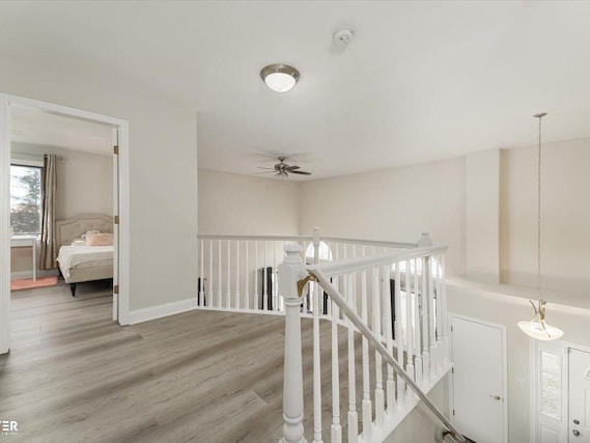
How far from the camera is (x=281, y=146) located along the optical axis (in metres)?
4.84

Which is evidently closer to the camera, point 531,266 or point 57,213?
point 531,266

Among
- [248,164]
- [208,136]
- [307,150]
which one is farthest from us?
[248,164]

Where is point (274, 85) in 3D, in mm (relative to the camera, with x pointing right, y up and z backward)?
(-188, 1252, -2430)

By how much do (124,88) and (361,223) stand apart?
5958 mm

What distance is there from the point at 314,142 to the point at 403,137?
57.2 inches

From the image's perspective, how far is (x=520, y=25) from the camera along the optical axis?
6.10ft

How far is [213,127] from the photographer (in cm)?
387

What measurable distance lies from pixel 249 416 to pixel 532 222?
5596mm

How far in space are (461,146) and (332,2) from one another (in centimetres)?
411

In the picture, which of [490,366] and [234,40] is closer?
[234,40]

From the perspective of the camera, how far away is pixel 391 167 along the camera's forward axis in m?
6.52

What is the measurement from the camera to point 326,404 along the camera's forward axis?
175 centimetres

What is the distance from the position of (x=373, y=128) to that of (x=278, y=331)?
301 cm

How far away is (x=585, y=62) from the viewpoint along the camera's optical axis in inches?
88.0

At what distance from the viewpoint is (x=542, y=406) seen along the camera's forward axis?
407cm

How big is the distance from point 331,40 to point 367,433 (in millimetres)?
2638

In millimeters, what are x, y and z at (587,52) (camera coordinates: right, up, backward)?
(2377, 1374, -2107)

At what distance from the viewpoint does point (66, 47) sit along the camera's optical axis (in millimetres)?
2118

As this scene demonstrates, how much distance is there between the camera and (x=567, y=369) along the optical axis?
12.6 ft

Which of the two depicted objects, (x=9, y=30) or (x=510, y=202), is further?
(x=510, y=202)

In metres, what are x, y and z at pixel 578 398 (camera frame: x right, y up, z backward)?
(4.18, -2.61, -3.83)

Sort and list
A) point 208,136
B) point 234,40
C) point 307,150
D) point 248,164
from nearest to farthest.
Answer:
point 234,40
point 208,136
point 307,150
point 248,164
